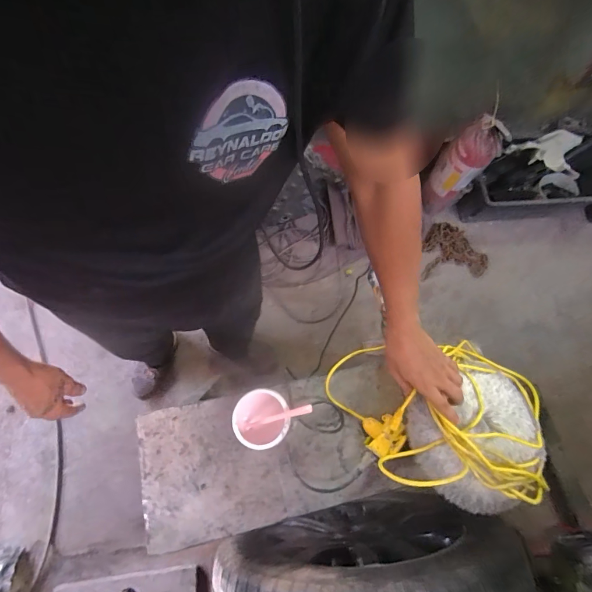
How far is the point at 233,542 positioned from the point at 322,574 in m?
0.235

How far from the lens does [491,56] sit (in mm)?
1437

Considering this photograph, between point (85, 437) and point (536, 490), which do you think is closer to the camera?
point (536, 490)

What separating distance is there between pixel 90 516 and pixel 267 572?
792 mm

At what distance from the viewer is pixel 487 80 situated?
1.481 metres

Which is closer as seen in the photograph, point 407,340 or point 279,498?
point 407,340

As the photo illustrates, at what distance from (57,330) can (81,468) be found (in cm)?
49.0

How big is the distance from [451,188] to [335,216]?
0.516 meters

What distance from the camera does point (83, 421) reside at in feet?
4.110

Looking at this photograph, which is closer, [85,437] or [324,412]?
[324,412]

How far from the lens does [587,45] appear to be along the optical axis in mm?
1193

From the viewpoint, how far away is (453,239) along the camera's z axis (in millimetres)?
1512

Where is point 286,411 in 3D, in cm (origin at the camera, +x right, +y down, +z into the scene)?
(-1.7, 21.2, 64.8)

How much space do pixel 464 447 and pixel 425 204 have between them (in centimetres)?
131.2

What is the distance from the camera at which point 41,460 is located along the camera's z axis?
3.920ft

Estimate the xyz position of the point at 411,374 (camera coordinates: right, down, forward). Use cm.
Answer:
(17.8, 12.1, 54.2)

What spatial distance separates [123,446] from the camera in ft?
4.116

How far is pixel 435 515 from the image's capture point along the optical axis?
0.911 meters

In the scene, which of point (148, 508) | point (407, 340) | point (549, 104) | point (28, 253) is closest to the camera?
point (28, 253)

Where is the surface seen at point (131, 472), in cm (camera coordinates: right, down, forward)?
(-57.6, 61.7, 123.4)

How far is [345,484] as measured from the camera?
67.6 cm

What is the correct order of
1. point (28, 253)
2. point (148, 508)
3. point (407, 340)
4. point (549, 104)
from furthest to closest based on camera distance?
point (549, 104) → point (148, 508) → point (407, 340) → point (28, 253)

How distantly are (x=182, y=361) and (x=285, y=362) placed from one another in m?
0.372
